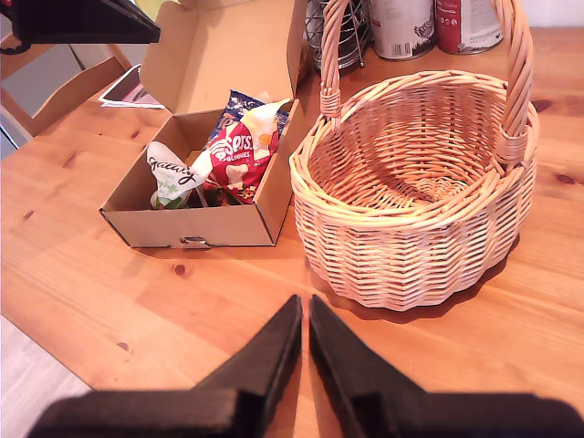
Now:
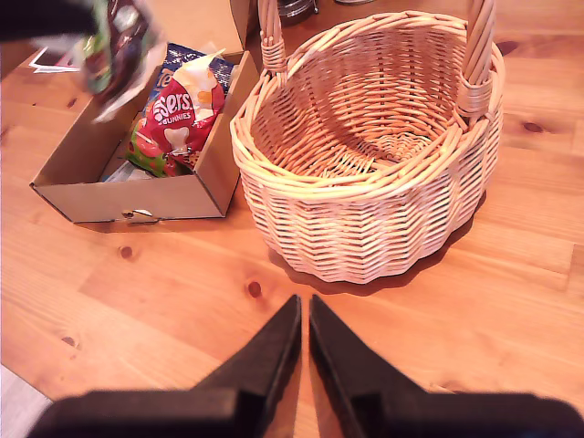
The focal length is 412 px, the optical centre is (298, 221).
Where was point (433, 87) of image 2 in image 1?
[472, 137]
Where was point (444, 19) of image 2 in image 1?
[484, 79]
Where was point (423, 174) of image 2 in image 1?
[464, 211]
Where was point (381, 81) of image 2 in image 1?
[423, 130]
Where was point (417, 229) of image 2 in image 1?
[455, 262]
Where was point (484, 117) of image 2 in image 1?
[520, 165]
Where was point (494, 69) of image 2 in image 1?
[529, 124]
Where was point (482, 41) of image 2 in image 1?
[520, 99]
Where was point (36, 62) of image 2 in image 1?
[105, 97]
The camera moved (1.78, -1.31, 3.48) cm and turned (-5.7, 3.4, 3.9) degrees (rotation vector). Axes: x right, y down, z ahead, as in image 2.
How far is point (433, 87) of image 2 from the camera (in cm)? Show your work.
Match in image 1: (472, 137)
Lens distortion: small
Corrected for the turn = (472, 137) rotated by (5.7, -3.4, -3.9) degrees = (441, 85)
Disparity in x = 441 − 433 = 8 px, too small to triangulate
Estimated depth ≈ 37.4 cm
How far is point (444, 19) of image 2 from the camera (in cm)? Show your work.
Match in image 1: (484, 79)
Lens distortion: small
Corrected for the turn = (484, 79) rotated by (5.7, -3.4, -3.9) degrees = (451, 24)
Disparity in x = 451 − 444 = 7 px, too small to triangulate
Estimated depth ≈ 33.7 cm
